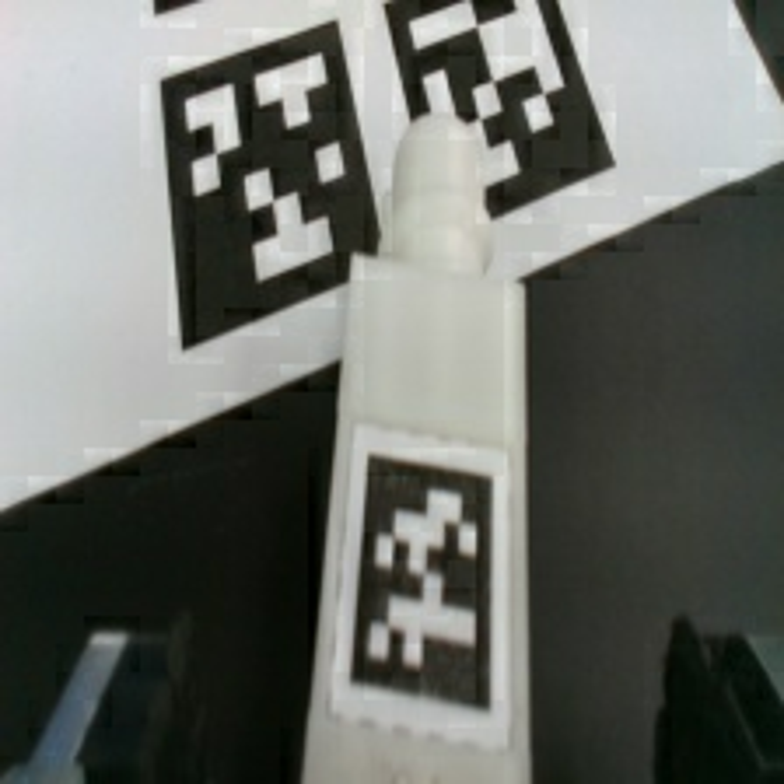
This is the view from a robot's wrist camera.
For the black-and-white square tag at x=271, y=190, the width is 4.8 centimeters.
